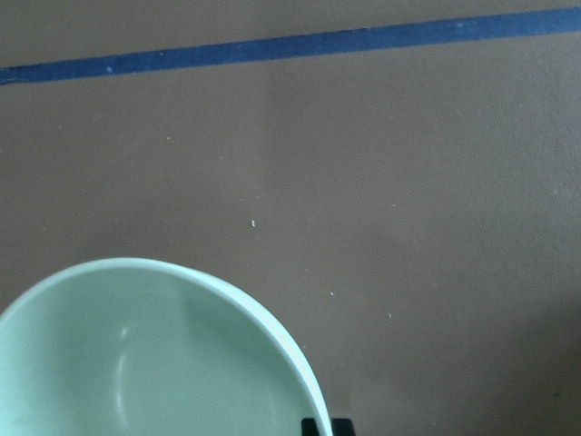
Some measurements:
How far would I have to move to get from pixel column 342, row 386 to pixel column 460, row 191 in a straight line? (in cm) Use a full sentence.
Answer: As the crow flies, pixel column 342, row 386 to pixel column 460, row 191 is 9.6 cm.
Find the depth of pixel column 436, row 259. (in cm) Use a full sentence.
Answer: The camera is separated from pixel column 436, row 259 by 17.5 cm.
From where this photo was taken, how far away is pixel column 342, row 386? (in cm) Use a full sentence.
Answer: From the viewpoint of this photo, pixel column 342, row 386 is 17.9 cm away.
